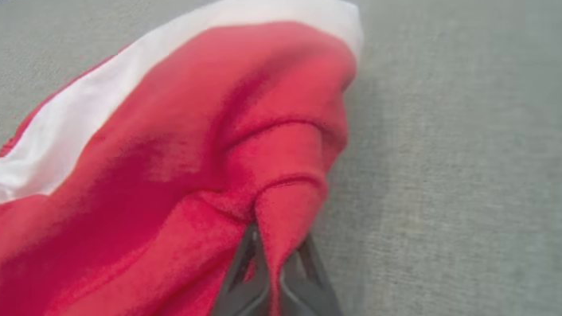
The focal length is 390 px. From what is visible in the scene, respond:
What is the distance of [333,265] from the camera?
0.435ft

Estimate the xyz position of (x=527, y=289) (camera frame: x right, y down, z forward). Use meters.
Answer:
(0.070, 0.037, 0.109)

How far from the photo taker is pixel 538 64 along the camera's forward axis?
0.507ft

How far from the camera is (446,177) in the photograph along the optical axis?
13.8cm

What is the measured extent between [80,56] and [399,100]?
0.248 m

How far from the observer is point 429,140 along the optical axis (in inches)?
5.91

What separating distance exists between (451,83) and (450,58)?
0.016 metres

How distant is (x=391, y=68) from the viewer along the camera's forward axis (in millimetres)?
183

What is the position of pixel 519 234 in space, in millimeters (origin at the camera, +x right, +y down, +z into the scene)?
(72, 23, 118)

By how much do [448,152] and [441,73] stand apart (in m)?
0.043

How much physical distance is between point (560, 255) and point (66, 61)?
32.8 cm

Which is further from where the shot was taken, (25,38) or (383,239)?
(25,38)

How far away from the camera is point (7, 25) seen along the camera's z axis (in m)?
0.417

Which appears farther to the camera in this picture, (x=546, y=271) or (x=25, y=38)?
(x=25, y=38)

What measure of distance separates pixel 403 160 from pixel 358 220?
0.096 ft

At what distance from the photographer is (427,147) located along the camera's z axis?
0.486 feet

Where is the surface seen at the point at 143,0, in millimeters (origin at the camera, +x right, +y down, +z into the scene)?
(-111, -126, 321)

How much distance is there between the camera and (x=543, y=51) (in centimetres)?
15.8

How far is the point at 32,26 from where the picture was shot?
0.383 metres

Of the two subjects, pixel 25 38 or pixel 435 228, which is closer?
pixel 435 228
